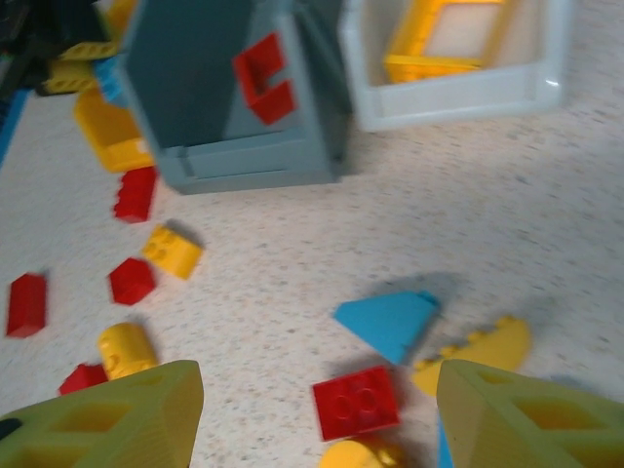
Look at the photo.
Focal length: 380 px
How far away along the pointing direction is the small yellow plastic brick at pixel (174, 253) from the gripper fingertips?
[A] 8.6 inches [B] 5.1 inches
[A] 8.6 inches
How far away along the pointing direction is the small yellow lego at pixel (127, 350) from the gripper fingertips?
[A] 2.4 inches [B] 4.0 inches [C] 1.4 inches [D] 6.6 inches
[D] 6.6 inches
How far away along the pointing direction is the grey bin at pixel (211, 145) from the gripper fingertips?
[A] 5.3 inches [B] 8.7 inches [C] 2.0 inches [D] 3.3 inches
[B] 8.7 inches
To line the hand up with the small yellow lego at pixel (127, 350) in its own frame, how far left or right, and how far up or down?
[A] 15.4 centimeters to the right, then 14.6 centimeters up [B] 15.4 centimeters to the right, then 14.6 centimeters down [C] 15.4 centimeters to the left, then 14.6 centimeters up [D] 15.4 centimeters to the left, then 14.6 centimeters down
[D] 15.4 centimeters to the left, then 14.6 centimeters down
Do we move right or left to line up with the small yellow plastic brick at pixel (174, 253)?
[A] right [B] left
[B] left
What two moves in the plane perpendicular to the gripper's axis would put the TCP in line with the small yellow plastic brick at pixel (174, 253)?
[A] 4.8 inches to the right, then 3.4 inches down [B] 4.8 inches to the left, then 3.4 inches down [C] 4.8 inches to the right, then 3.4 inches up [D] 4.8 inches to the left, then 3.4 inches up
[B] 4.8 inches to the left, then 3.4 inches down
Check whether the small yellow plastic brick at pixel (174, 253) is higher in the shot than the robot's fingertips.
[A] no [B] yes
[B] yes
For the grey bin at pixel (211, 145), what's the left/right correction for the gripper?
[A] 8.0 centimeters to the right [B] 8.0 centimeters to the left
[B] 8.0 centimeters to the left
